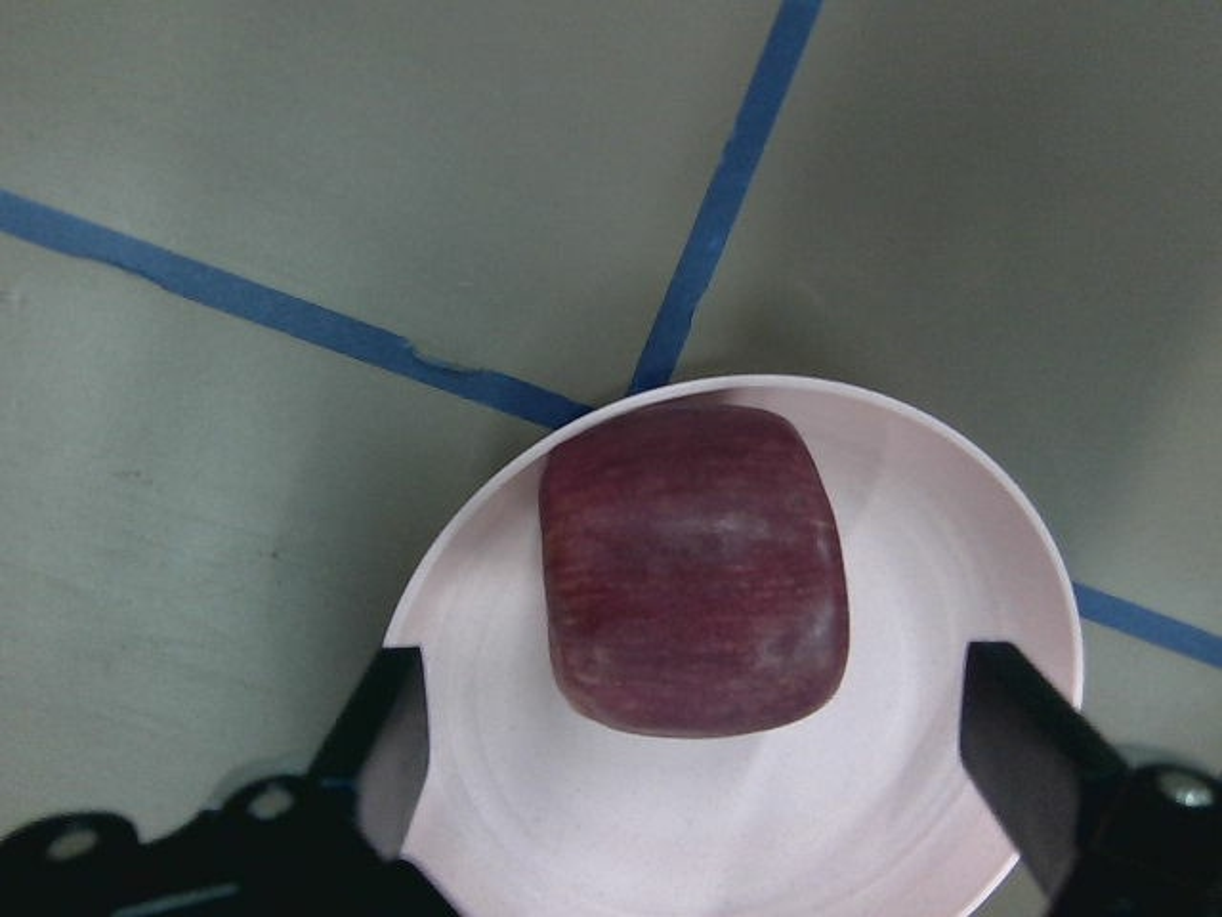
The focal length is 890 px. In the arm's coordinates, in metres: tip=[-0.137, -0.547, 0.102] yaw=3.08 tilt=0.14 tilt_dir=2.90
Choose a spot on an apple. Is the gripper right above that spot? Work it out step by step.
Apple: pixel (690, 570)
Going straight down, the gripper lands at: (676, 637)
Gap right in the picture ≈ 0.003 m
Gap up in the picture ≈ 0.013 m
Picture right, in the arm's axes = (cos(yaw), sin(yaw)) = (cos(3.08), sin(3.08)) = (-0.998, 0.062)
Picture up, in the arm's axes = (-sin(yaw), cos(yaw)) = (-0.062, -0.998)
Move = gap right · picture right + gap up · picture up = 0.003 · (-0.998, 0.062) + 0.013 · (-0.062, -0.998) = (-0.004, -0.013) m
Target = tip + move = (-0.137, -0.547) + (-0.004, -0.013) = (-0.141, -0.560) m
Length of the move = √((-0.004)² + (-0.013)²) = 0.014 m
Lined up (within 0.02 m)? 0.014 < 0.02, so yes
